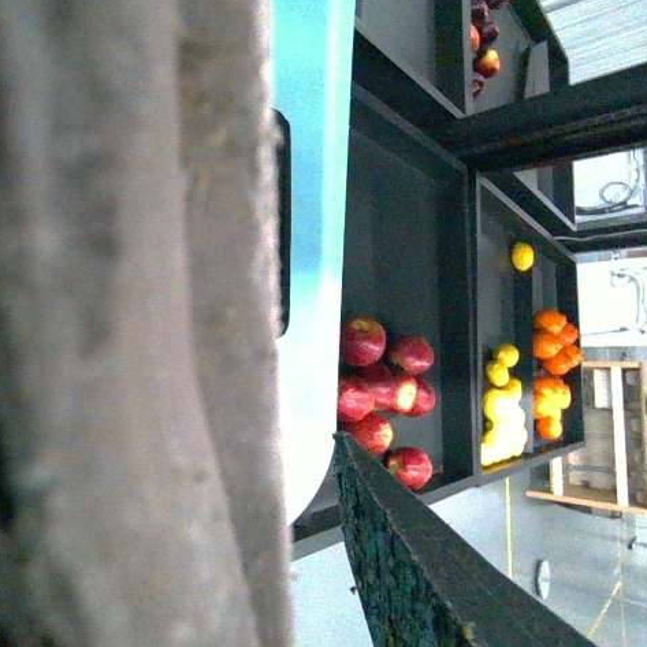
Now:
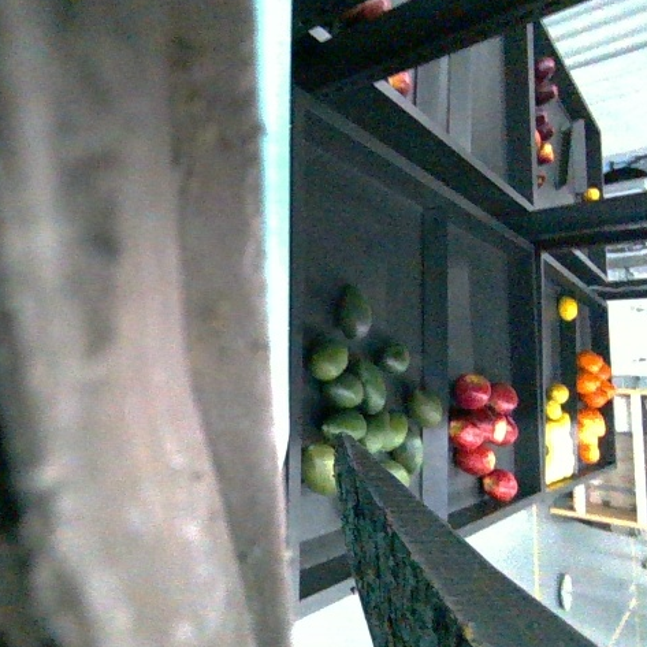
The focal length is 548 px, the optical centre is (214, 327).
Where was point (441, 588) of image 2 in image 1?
on the gripper
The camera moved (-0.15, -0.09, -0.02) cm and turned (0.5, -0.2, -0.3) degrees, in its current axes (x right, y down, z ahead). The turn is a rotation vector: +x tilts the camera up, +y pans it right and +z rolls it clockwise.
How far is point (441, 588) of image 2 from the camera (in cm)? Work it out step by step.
Match in image 1: it moves with the camera, so can't triangulate
Depth by eye ≈ 6.3 cm
